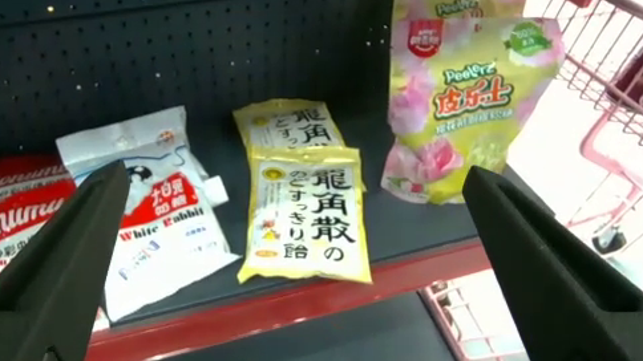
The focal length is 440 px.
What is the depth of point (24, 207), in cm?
44.3
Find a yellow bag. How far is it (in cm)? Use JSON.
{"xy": [307, 242], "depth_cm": 44.8}
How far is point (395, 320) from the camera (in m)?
0.84
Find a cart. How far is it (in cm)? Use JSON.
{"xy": [462, 299], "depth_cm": 84.0}
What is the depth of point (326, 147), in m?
0.55
